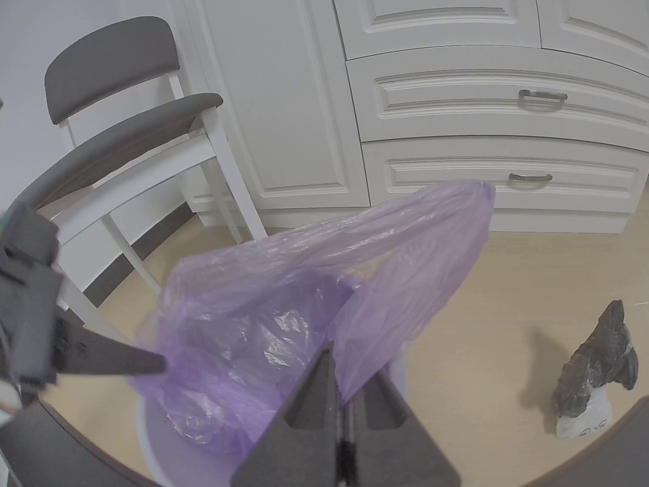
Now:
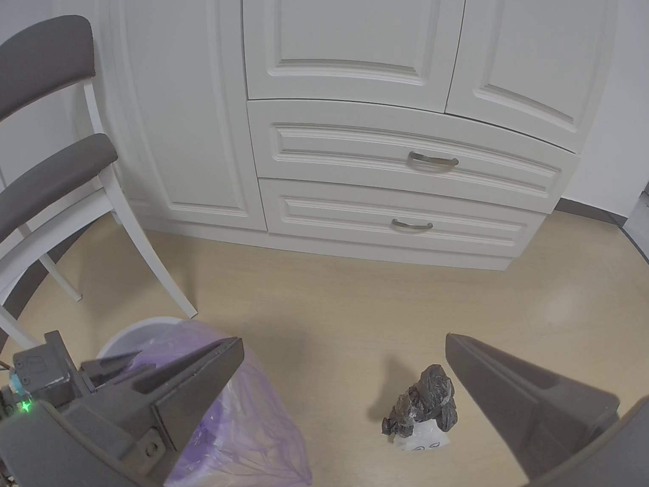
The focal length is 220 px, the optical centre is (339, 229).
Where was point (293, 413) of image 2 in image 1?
[426, 406]
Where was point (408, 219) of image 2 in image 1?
[525, 171]
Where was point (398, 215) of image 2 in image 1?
[514, 168]
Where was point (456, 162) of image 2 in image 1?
[565, 96]
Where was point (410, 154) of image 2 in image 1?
[520, 92]
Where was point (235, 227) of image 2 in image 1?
[333, 208]
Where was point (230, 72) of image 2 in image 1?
[325, 37]
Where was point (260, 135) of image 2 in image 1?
[362, 94]
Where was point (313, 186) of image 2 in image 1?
[422, 144]
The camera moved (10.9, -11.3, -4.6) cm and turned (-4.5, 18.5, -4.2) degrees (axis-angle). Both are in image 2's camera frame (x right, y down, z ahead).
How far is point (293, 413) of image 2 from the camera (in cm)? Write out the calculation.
Same point in image 1: (426, 406)
Lens distortion: too large to triangulate
Depth by eye ≈ 35.1 cm
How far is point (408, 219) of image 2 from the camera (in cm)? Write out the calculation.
Same point in image 1: (525, 171)
Lens distortion: too large to triangulate
Depth by eye ≈ 55.1 cm
